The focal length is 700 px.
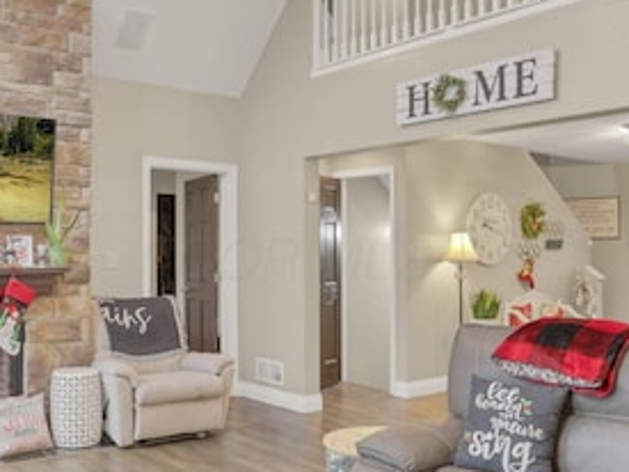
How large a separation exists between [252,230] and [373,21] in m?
2.17

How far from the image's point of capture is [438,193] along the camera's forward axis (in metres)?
6.84

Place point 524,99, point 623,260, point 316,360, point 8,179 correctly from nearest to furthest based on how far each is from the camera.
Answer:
point 524,99
point 8,179
point 316,360
point 623,260

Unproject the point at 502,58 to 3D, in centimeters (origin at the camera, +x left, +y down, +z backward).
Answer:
(-115, -109, -440)

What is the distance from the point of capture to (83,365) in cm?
535

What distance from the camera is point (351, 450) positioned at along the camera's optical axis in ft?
10.4

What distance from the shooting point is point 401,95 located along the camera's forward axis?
16.4 feet

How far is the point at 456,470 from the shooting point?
2.76 meters

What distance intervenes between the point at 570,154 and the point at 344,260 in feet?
9.67

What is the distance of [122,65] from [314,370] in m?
3.09

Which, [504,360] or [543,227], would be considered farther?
[543,227]

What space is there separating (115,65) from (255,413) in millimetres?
3179

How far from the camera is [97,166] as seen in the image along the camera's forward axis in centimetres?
580

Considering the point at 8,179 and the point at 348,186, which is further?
the point at 348,186

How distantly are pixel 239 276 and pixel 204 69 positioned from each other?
1924mm

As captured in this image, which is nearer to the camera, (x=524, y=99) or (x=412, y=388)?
(x=524, y=99)

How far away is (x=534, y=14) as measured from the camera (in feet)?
14.0

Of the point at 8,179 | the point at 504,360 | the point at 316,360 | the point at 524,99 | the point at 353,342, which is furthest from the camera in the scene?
the point at 353,342

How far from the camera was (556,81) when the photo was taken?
412cm

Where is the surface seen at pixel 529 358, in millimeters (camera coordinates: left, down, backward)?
(-850, 490, -2793)

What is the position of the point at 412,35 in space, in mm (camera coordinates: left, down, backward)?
(-692, -1422, -5055)

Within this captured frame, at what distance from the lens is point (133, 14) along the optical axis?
5.65 meters

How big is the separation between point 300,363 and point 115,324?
1650 millimetres
